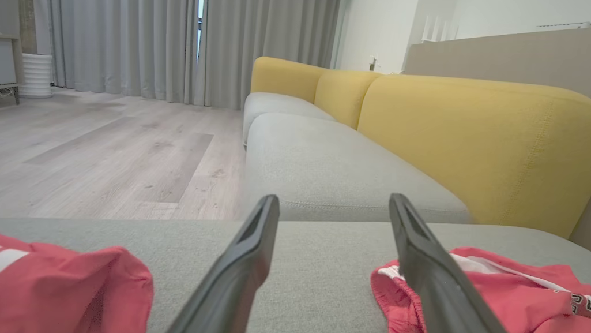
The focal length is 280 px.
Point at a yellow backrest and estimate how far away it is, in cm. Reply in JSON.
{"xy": [509, 141], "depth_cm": 71.7}
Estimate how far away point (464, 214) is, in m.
0.751
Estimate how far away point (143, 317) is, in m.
0.183
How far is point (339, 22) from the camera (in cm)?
320.5
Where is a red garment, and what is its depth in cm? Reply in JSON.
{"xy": [59, 301], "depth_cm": 14.6}
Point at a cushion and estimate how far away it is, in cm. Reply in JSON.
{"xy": [333, 175], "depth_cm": 69.7}
